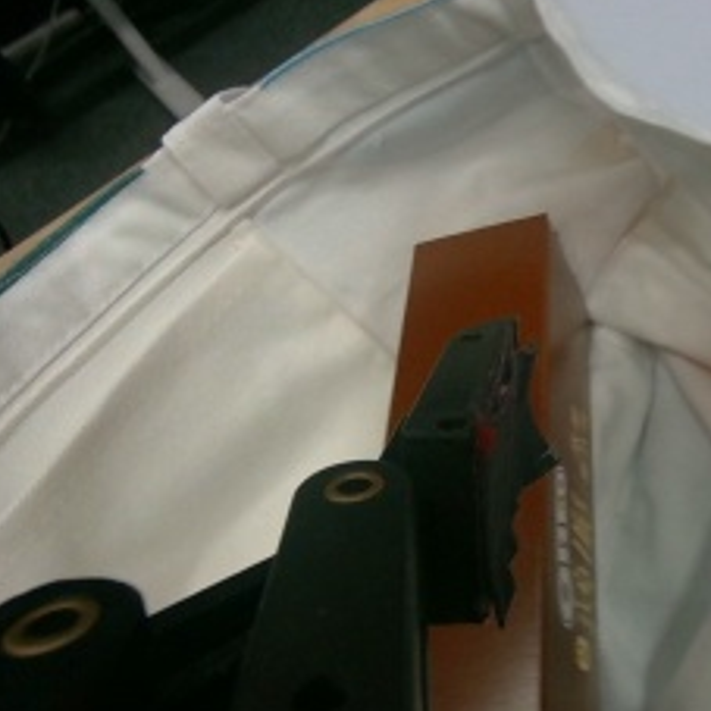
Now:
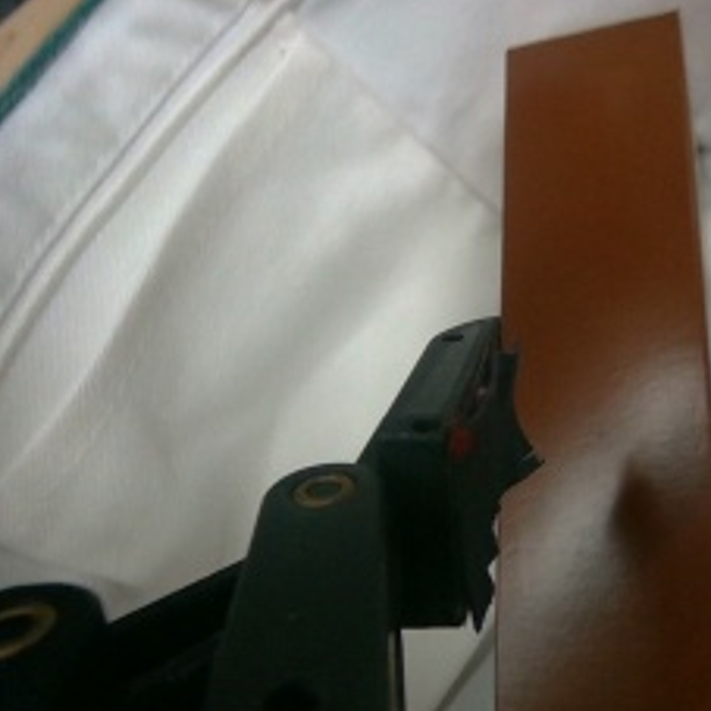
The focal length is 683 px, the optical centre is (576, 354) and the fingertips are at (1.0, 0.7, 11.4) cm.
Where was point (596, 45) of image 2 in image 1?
[483, 238]
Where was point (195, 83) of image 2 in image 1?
[162, 271]
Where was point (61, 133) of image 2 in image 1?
[41, 308]
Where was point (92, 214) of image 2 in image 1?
[55, 372]
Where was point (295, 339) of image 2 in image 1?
[221, 486]
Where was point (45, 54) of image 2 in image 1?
[41, 250]
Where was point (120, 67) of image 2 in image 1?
[100, 259]
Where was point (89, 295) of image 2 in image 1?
[36, 440]
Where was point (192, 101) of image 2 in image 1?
[157, 285]
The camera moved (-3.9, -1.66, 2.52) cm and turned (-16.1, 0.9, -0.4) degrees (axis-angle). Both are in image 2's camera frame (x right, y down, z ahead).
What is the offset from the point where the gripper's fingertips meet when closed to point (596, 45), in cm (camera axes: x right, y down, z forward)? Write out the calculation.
Same point in image 1: (483, 238)
Lens distortion: small
With the camera's turn undone = (483, 238) rotated by (16.1, -0.9, 0.4) degrees = (464, 23)
Shift in x = 464 − 596 = -132 px
Pixels from centre = 464 − 576 = -112 px
Depth = (focal length × move right − pixels from centre × move ahead) / shift = (683 × (-3.9) − (-112) × 2.52) / (-132) = (-2663.7 − (-282.24)) / (-132) = -2381.46 / (-132) = 18.0 cm
Right of the camera = (x − centre x) × depth / focal length = (596 − 576) × 18.0 / 683 = 0.5 cm
Down from the camera = (y − centre y) × depth / focal length = (45 − 354) × 18.0 / 683 = -8.1 cm
From the fingertips = (right, down, depth) − fingertips = (0.5, -8.1, 18.0) − (1.0, 0.7, 11.4) = (-0.5, -8.8, 6.6) cm
Would the fingertips close on that exact spot? no
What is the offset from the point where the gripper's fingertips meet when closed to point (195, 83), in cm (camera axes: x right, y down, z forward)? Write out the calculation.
Same point in image 1: (162, 271)
Lens distortion: small
With the camera's turn undone = (162, 271) rotated by (16.1, -0.9, 0.4) degrees = (115, 58)
Shift in x = 115 − 195 = -80 px
Pixels from centre = 115 − 576 = -461 px
Depth = (focal length × move right − pixels from centre × move ahead) / shift = (683 × (-3.9) − (-461) × 2.52) / (-80) = (-2663.7 − (-1161.72)) / (-80) = -1501.98 / (-80) = 18.8 cm
Right of the camera ≈ -10.6 cm
Down from the camera ≈ -7.6 cm
From the fingertips = (right, down, depth) − fingertips = (-10.6, -7.6, 18.8) − (1.0, 0.7, 11.4) = (-11.6, -8.3, 7.4) cm
Would the fingertips close on that exact spot? no
